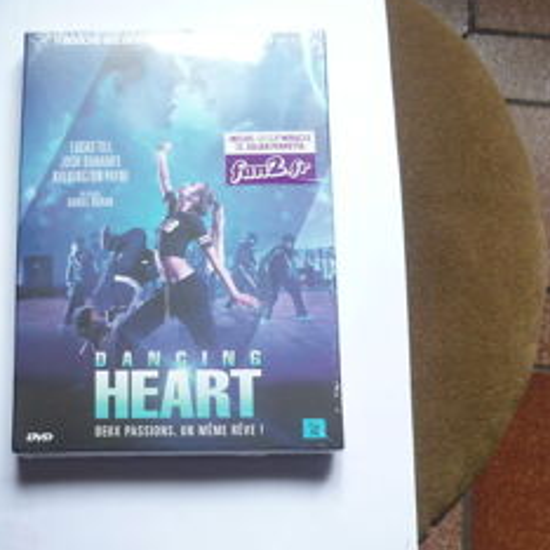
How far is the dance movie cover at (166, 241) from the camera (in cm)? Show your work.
Endpoints: (182, 30), (182, 455)
Real size ≈ 19.0 cm
Size in the image = 455 − 30 = 425 px
Focal length ≈ 910 px
Depth = focal length × real size ÷ size in the image = 910 × 19.0 ÷ 425 = 40.7 cm
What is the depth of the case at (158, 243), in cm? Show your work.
Endpoints: (176, 34), (176, 455)
Real size ≈ 18.8 cm
Size in the image = 455 − 34 = 421 px
Depth = focal length × real size ÷ size in the image = 910 × 18.8 ÷ 421 = 40.6 cm
